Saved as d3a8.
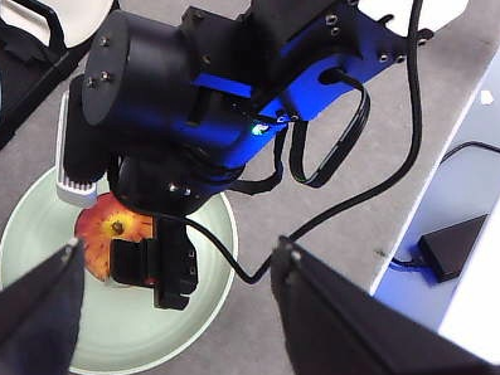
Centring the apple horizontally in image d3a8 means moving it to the right.
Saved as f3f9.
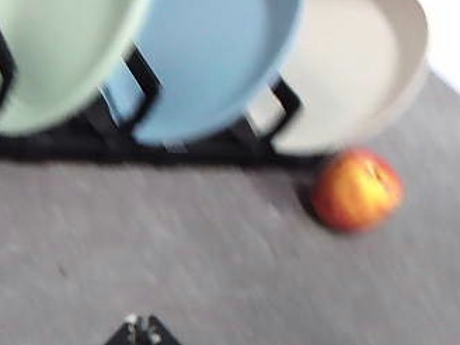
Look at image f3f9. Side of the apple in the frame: right.
